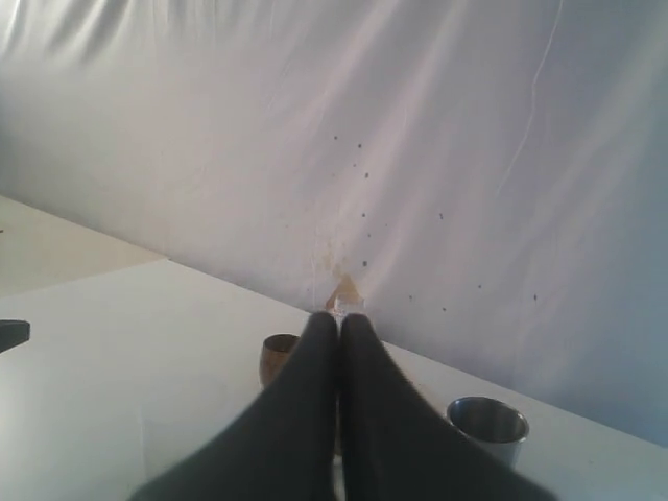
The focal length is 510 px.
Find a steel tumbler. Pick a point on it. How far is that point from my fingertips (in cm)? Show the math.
Where the fingertips would meet: pixel (339, 371), depth ≈ 12.0 cm
Steel tumbler: pixel (487, 422), depth ≈ 61.5 cm
Ahead = object depth − fingertip depth = 61.5 − 12.0 = 49.5 cm
Right of the fingertips ≈ 18.2 cm
Down from the fingertips ≈ 19.7 cm
Straight-line distance = √(ahead² + right² + down²) = √(49.5² + 18.2² + 19.7²) = 56.3 cm
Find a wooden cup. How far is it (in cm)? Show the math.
Location: (275, 354)
Edge pixels: (260, 377), (284, 334)
Size in pixels = √((284 − 260)² + (377 − 334)²) = 49 px
Actual size ≈ 8.2 cm
Depth = focal length × actual size ÷ size in pixels = 510 × 8.2 ÷ 49 = 85.3 cm
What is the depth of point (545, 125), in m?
0.784
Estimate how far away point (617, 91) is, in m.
0.726
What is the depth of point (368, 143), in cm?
95.1
